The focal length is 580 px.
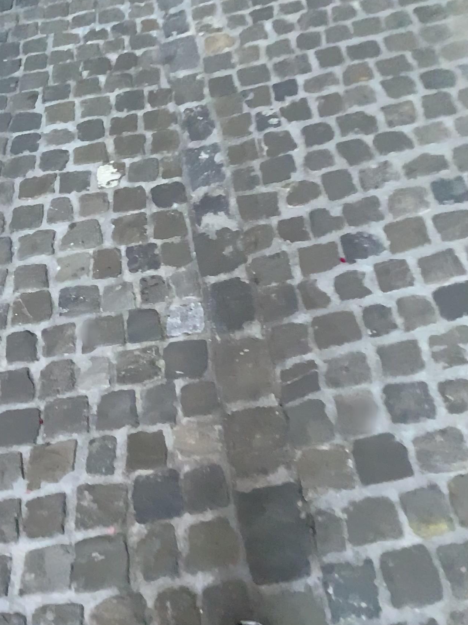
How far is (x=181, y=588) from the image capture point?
3.49ft

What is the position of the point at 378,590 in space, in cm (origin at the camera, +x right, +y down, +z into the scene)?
(25, 49, 102)

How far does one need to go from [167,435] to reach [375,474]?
0.43m

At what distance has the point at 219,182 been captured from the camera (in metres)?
1.61

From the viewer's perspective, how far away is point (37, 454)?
124cm

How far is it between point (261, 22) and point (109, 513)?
5.39 feet

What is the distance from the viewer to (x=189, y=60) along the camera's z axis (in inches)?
76.0

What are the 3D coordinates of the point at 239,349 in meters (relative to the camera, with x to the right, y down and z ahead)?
(0.01, 0.08, 1.33)

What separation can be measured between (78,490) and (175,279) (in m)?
0.55

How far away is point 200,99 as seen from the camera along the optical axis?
5.96 ft

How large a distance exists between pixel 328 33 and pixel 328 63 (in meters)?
0.16

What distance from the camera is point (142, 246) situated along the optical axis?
1517 mm

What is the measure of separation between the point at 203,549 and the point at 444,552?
434mm

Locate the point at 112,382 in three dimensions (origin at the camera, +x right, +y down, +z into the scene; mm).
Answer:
(-276, 159, 1311)

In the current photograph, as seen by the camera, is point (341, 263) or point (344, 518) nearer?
point (344, 518)

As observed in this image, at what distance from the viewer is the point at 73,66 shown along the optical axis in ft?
6.53

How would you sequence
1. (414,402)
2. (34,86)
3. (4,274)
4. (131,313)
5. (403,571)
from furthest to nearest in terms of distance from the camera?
(34,86), (4,274), (131,313), (414,402), (403,571)

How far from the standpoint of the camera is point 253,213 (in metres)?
1.53

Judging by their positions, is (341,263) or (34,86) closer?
(341,263)

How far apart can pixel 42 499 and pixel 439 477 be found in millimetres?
783

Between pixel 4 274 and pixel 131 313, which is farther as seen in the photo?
pixel 4 274

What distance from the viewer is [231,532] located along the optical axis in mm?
1109

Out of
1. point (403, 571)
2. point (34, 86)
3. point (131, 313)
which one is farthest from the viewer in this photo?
point (34, 86)
